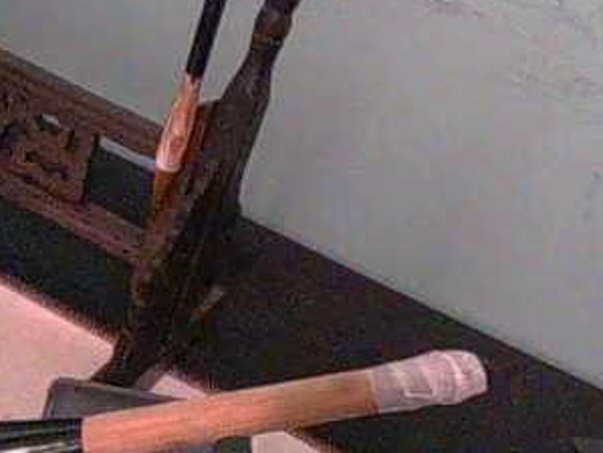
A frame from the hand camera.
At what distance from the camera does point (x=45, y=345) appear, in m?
0.35 m, roughly.
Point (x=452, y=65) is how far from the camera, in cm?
Point (x=452, y=65) sits about 43 cm away.
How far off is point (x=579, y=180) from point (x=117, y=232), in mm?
Just about 247 mm.
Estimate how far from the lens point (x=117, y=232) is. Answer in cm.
It's 33 cm away.
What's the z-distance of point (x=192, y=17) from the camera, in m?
Somewhere near 0.47 m.
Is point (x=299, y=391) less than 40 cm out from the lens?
Yes.
